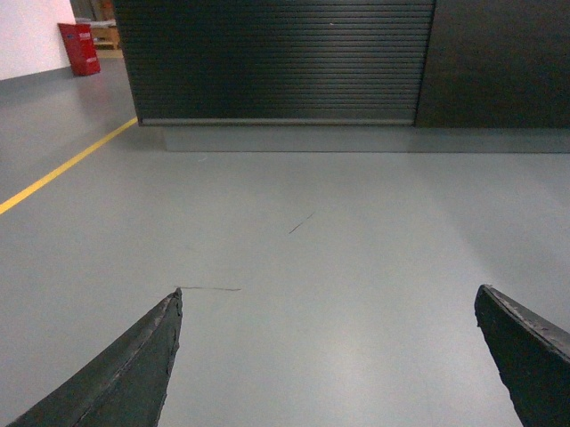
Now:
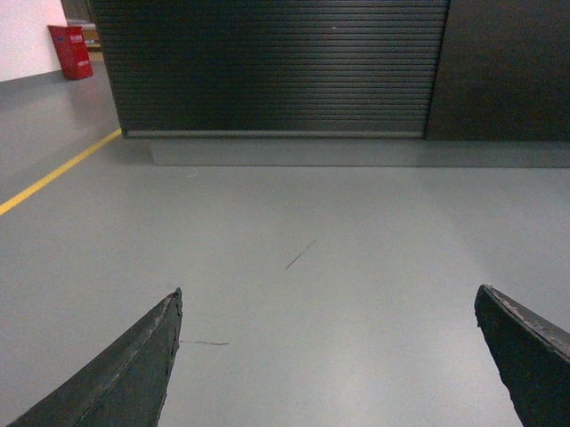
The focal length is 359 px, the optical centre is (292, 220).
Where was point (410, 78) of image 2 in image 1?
[400, 70]
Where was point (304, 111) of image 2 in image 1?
[304, 100]
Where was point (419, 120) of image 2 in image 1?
[409, 108]
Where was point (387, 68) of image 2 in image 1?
[380, 60]
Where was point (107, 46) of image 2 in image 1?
[124, 41]
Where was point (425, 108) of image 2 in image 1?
[414, 97]
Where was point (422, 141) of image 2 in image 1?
[412, 128]
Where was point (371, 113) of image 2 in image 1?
[366, 102]
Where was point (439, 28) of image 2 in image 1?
[427, 24]
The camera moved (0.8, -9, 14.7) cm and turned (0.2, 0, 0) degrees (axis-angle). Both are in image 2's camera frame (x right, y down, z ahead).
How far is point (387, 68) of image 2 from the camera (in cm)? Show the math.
Same point in image 1: (380, 60)
Lens distortion: small
With the camera's turn undone = (380, 60) rotated by (-0.2, 0, 0) degrees = (380, 61)
Disparity in x = 380 - 387 = -7 px, too small to triangulate
Depth ≈ 142.8 cm
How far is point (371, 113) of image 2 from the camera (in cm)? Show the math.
Same point in image 1: (366, 102)
Lens distortion: small
With the camera's turn undone = (366, 102) rotated by (-0.2, 0, 0) degrees = (366, 103)
Disparity in y = 103 - 113 = -10 px
Pixels from centre = 103 - 220 = -117 px
Depth = (focal length · move down - pixels from centre · move ahead) / disparity = (359 · (-9) - (-117) · 14.7) / (-10) = (-3231 - (-1719.9)) / (-10) = -1511.1 / (-10) = 151.1 cm
